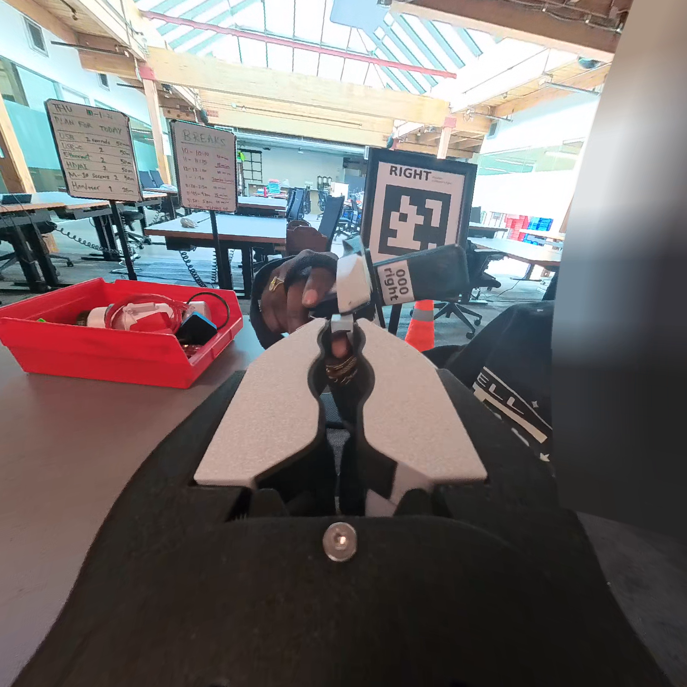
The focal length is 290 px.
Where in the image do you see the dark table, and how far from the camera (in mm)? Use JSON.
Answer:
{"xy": [74, 446], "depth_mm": 346}

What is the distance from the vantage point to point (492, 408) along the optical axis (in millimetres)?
299

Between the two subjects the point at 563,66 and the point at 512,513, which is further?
the point at 563,66

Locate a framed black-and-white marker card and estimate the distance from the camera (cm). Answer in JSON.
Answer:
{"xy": [418, 212], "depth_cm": 64.6}

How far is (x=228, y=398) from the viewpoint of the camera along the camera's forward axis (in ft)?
0.275

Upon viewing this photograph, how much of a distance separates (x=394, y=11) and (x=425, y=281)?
15.222 feet

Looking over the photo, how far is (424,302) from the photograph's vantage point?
157.1 centimetres

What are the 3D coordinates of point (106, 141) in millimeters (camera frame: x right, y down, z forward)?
(-948, -809, 1153)

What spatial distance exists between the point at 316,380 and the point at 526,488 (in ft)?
0.202

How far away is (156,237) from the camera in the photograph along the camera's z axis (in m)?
4.783

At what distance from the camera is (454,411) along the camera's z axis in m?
0.079

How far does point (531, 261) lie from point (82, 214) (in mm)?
3844

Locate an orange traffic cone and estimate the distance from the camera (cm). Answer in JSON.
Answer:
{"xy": [422, 323], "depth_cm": 158.5}

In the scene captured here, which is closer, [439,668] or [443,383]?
[439,668]

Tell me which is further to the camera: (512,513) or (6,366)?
(6,366)

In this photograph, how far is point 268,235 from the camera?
174.6 cm

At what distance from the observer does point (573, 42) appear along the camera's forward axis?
3376 mm

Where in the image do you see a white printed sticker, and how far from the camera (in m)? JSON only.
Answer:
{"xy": [396, 286], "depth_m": 0.278}

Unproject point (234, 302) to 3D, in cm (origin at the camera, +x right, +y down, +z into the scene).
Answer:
(-22.3, -8.3, 59.1)

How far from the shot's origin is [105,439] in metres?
0.357

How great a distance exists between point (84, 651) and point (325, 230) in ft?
7.709
